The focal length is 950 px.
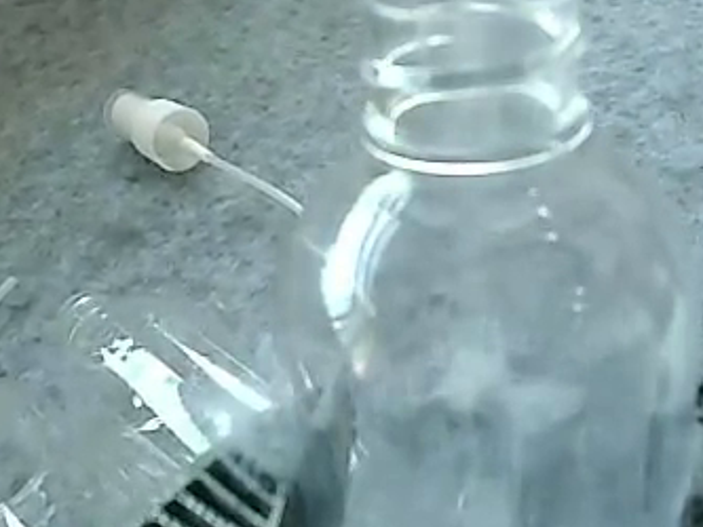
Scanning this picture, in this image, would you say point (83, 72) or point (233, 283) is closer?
point (233, 283)

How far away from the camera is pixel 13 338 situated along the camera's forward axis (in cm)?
29.9

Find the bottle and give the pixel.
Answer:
(497, 388)

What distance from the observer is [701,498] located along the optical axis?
10.1 cm

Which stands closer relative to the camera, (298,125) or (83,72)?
(298,125)

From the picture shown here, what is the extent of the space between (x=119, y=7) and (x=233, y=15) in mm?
63

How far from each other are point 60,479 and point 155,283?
0.229 ft

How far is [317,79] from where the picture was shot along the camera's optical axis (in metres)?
0.360

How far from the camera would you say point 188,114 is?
0.333m

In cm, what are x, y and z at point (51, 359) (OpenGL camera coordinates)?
(-8.9, -2.9, -28.8)

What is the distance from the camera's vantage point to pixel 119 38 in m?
0.418

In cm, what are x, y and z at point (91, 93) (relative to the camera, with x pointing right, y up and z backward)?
(-10.5, 6.9, -39.1)

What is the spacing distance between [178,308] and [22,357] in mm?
49

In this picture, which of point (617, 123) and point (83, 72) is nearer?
point (617, 123)

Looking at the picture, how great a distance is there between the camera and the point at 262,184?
322 mm

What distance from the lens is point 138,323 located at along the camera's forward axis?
11.40 inches

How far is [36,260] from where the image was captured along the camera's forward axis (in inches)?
12.72

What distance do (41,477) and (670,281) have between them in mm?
174
